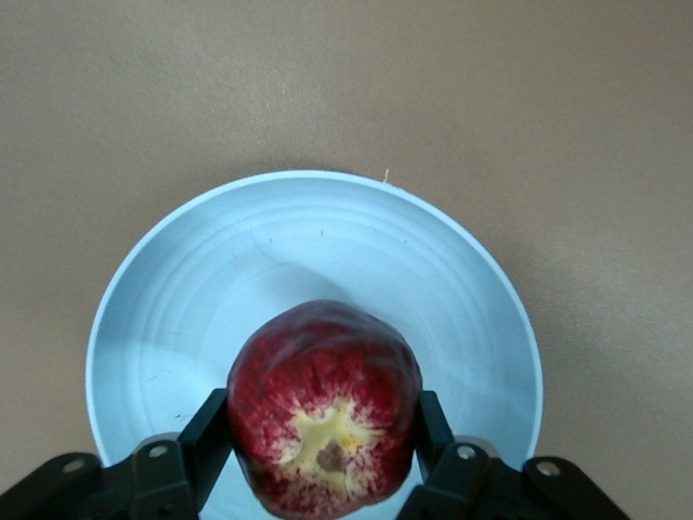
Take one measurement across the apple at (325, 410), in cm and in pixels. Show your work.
Actual span ≈ 5.7 cm
Edges: (227, 410), (415, 410)
Span in the image = 415 - 227 = 188 px
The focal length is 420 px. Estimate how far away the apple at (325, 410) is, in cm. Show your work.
Depth = focal length · actual span / span in the image = 420 · 5.7 / 188 = 12.7 cm
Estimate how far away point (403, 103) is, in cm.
18.6
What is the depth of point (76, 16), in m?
0.184
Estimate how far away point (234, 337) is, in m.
0.198
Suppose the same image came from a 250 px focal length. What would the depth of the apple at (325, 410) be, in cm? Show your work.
Depth = focal length · actual span / span in the image = 250 · 5.7 / 188 = 7.6 cm
